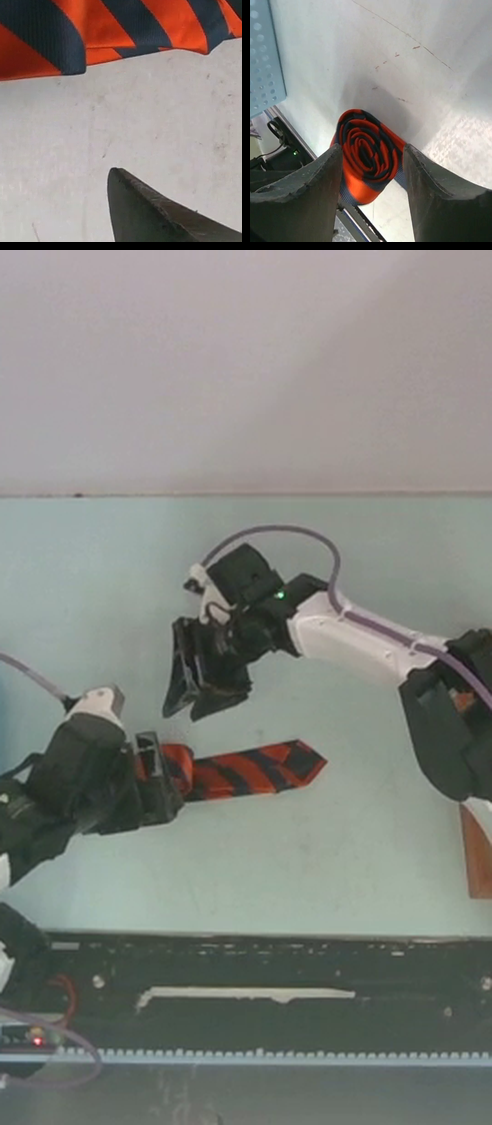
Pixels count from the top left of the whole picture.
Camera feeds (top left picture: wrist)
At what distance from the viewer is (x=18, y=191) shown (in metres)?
0.220

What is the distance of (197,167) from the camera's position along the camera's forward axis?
0.298 m

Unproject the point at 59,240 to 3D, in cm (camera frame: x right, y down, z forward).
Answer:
(-3.9, 7.7, 24.4)

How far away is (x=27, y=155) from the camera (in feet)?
0.716

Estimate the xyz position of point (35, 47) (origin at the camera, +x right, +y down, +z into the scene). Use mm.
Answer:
(-32, -28, 142)

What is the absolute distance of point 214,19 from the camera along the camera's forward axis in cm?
25.6

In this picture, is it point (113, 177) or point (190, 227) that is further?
point (113, 177)

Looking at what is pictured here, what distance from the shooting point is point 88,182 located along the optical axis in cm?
24.7

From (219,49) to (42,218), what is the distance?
0.536 feet

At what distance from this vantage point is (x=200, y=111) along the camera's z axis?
288 mm

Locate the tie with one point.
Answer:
(74, 2)

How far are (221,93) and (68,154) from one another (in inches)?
4.84

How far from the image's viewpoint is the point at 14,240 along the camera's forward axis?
0.225 meters

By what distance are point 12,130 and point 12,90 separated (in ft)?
0.075

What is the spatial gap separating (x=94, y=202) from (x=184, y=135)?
79 millimetres

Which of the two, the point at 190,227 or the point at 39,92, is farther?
the point at 39,92

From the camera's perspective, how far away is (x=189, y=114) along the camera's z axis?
282 millimetres

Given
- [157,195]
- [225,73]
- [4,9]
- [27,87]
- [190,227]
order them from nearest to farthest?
[190,227]
[157,195]
[4,9]
[27,87]
[225,73]
